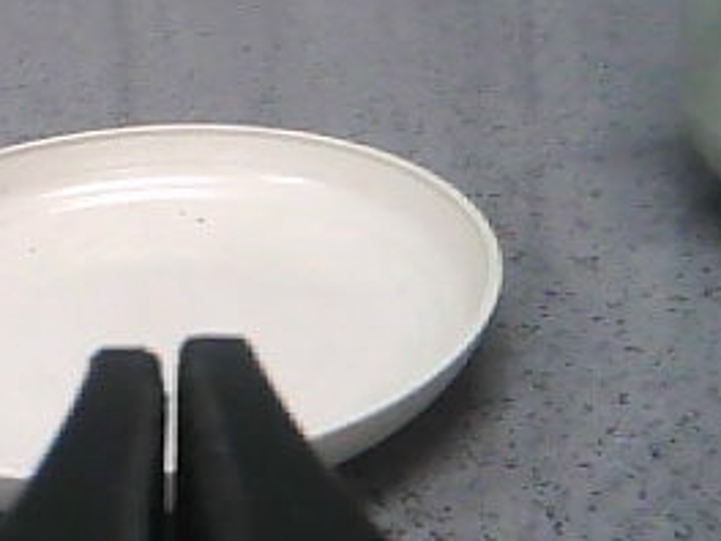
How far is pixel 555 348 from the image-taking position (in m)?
0.381

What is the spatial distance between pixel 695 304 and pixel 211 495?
0.324m

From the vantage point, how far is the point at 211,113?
1.806 feet

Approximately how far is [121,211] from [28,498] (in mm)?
351

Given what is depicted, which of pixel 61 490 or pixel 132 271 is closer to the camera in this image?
pixel 61 490

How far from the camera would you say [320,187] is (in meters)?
0.432

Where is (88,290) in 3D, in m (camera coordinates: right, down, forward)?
(-0.079, 0.007, 0.399)

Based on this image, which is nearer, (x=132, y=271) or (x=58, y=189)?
(x=132, y=271)

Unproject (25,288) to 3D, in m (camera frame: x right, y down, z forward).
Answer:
(-0.098, 0.006, 0.399)

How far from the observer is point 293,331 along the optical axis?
37.9 cm

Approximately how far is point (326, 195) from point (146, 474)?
33.7cm

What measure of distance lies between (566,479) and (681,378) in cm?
5.4

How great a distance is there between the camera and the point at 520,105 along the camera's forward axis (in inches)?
21.57

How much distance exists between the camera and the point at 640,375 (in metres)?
0.369

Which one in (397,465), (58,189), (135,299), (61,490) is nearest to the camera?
(61,490)

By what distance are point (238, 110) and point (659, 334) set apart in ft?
0.736

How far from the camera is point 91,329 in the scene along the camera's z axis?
0.381m

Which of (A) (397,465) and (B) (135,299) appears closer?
(A) (397,465)

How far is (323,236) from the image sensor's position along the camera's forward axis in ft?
1.370

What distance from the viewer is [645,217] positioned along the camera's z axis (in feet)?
1.481

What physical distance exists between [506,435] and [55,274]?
144 mm

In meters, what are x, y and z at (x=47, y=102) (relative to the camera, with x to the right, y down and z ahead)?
(-0.133, -0.070, 0.570)

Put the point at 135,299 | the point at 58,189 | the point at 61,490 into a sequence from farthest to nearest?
the point at 58,189 > the point at 135,299 > the point at 61,490
